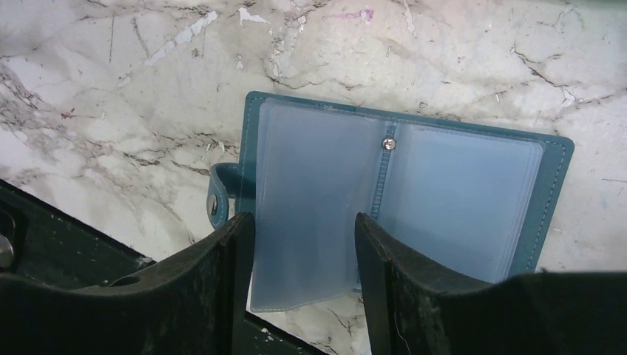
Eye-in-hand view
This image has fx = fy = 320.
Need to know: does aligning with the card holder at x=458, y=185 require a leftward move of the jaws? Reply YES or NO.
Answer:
NO
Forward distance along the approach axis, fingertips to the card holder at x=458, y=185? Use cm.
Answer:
1.9 centimetres
